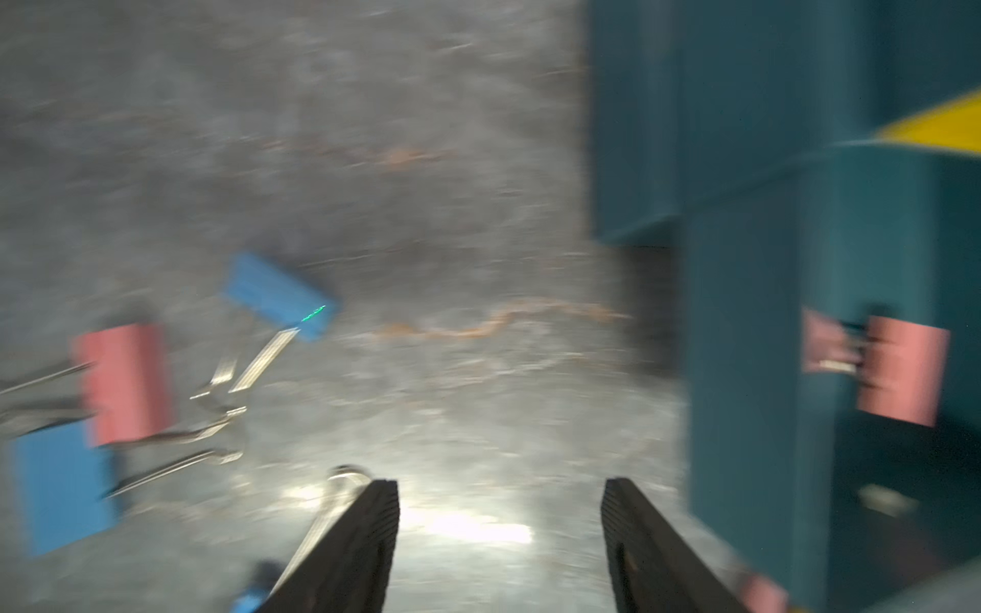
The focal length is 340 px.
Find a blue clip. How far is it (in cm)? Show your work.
Location: (274, 295)
Opposite edges: (266, 318), (291, 275)
Size in the image = √((291 − 266)² + (318 − 275)²) = 50 px
Actual size ≈ 2.6 cm
Distance from the camera = focal length × actual size ÷ size in the image = 340 × 2.6 ÷ 50 = 17.7 cm
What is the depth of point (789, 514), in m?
0.123
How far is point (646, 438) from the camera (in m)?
0.251
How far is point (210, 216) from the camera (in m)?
0.189
